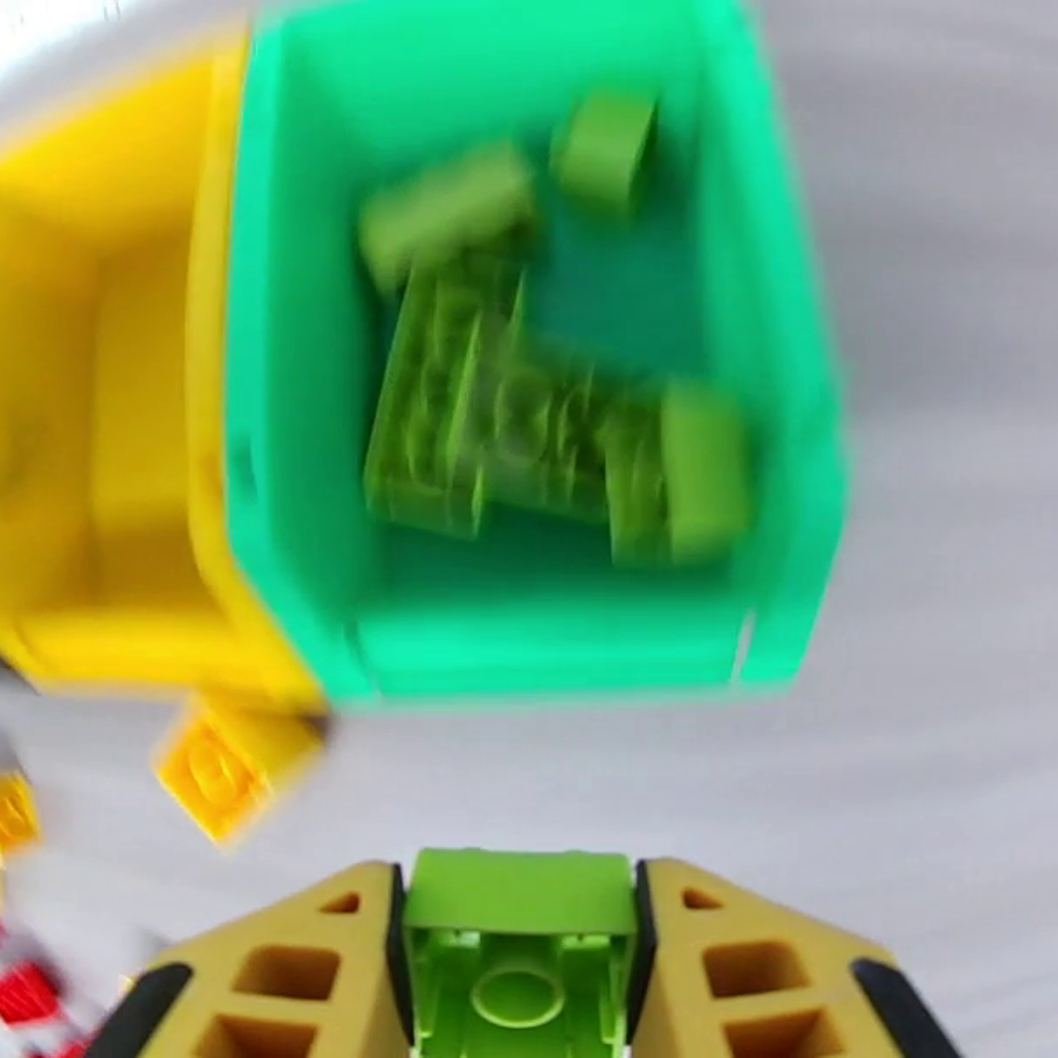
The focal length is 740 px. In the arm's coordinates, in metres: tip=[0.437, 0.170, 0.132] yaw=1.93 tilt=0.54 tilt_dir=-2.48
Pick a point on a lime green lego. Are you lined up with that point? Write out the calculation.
Lime green lego: pixel (521, 931)
Going straight down, the gripper lands at: (549, 899)
Gap right in the picture ≈ 0.000 m
Gap up in the picture ≈ 0.004 m
Picture right, in the arm's axes = (cos(yaw), sin(yaw)) = (cos(1.93), sin(1.93)) = (-0.352, 0.936)
Picture up, in the arm's axes = (-sin(yaw), cos(yaw)) = (-0.936, -0.352)
Move = gap right * picture right + gap up * picture up = 0.000 * (-0.352, 0.936) + 0.004 * (-0.936, -0.352) = (-0.004, -0.001) m
Goal = tip + move = (0.437, 0.170) + (-0.004, -0.001) = (0.433, 0.169) m
Distance to move = sqrt((-0.004)^2 + (-0.001)^2) = 0.004 m
Lined up (within 0.02 m)? 0.004 < 0.02, so yes
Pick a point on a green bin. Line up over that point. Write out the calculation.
Green bin: pixel (538, 646)
Going straight down, the gripper lands at: (549, 899)
Gap right in the picture ≈ -0.015 m
Gap up in the picture ≈ 0.027 m
Picture right, in the arm's axes = (cos(yaw), sin(yaw)) = (cos(1.93), sin(1.93)) = (-0.352, 0.936)
Picture up, in the arm's axes = (-sin(yaw), cos(yaw)) = (-0.936, -0.352)
Move = gap right * picture right + gap up * picture up = -0.015 * (-0.352, 0.936) + 0.027 * (-0.936, -0.352) = (-0.020, -0.024) m
Goal = tip + move = (0.437, 0.170) + (-0.020, -0.024) = (0.417, 0.146) m
Distance to move = sqrt((-0.020)^2 + (-0.024)^2) = 0.031 m
Already lined up (within 0.02 m)? 0.031 >= 0.02, so no
